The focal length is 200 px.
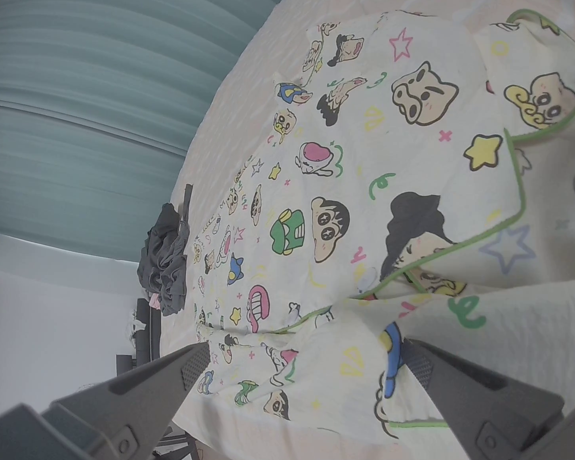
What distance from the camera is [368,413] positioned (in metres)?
0.088

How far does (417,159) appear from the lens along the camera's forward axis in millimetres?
107

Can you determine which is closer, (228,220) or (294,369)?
(294,369)

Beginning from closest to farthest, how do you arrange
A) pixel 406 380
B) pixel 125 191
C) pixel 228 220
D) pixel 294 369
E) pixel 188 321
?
pixel 406 380, pixel 294 369, pixel 228 220, pixel 188 321, pixel 125 191

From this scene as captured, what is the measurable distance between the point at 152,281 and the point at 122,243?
192.7 centimetres

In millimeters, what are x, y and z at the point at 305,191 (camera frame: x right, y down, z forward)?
(17, -37, 195)

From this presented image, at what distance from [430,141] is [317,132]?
0.399 feet

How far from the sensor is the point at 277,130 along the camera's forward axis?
10.25 inches

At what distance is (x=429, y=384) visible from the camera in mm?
56

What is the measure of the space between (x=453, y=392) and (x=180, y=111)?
1.709 metres

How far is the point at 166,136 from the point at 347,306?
172.3cm

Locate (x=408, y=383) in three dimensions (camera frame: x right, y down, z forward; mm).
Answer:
(62, 79, 78)

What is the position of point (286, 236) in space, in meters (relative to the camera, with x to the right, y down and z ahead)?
(-0.001, 0.006, 0.209)

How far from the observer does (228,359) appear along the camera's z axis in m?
0.219

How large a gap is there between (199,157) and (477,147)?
90.2 centimetres

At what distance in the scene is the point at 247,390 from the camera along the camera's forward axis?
0.571 ft

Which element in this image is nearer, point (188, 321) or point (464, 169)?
point (464, 169)

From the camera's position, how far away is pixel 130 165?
139.6 centimetres

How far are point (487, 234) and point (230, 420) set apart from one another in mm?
365

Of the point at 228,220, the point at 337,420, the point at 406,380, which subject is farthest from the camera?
the point at 228,220

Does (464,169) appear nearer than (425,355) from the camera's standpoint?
No

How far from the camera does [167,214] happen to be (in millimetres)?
786

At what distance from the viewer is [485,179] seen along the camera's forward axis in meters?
0.072
